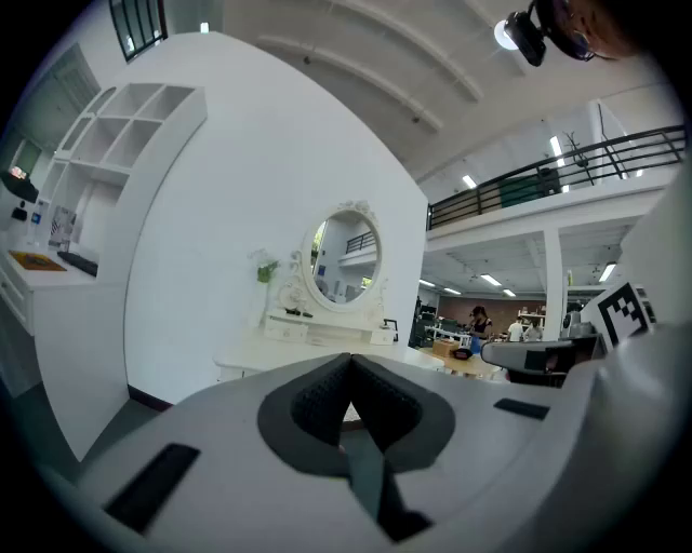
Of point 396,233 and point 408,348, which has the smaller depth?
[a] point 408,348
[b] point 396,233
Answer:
a
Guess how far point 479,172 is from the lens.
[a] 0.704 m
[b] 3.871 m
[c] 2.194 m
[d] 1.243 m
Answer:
b
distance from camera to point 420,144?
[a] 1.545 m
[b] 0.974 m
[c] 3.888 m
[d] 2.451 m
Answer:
c
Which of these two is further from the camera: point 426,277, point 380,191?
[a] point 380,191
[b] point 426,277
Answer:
b
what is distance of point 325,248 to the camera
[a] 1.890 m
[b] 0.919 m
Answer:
b
